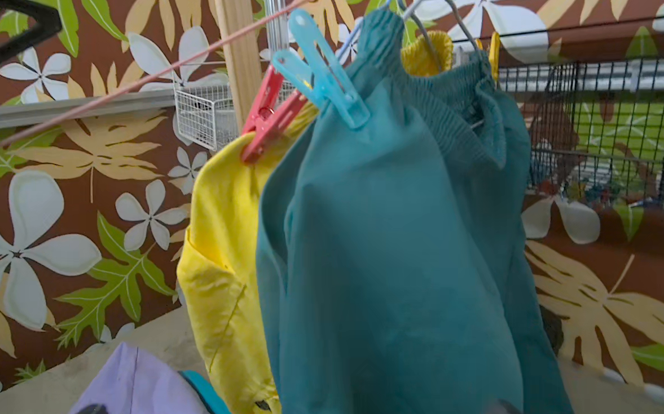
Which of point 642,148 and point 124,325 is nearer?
point 642,148

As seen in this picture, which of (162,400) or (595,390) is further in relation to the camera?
(595,390)

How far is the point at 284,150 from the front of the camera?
9.04 inches

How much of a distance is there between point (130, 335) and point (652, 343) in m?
0.832

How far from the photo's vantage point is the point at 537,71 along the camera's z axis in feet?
1.748

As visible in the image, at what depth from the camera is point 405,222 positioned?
0.172m

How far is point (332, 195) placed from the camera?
166mm

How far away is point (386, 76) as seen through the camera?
197mm

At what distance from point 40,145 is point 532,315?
0.748 meters

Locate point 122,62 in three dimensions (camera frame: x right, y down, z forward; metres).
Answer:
(-0.388, -0.249, 0.663)

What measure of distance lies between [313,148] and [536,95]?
50.3 centimetres

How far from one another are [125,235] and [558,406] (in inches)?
28.76

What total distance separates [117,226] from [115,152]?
137 mm

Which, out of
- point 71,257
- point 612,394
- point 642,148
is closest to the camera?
point 642,148

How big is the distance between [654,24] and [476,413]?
1.596 feet

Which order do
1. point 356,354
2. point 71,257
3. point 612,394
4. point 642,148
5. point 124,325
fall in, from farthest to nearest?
point 124,325, point 71,257, point 612,394, point 642,148, point 356,354

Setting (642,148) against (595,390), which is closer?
(642,148)

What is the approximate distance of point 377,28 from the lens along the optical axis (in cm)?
20.1

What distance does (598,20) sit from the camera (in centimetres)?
50.0

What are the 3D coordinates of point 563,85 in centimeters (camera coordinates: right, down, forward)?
(29.8, -14.8, 53.0)

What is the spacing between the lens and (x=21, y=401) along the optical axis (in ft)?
1.815

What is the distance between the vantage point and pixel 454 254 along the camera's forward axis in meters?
0.178

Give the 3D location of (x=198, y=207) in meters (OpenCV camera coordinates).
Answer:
(-0.077, 0.000, 0.212)
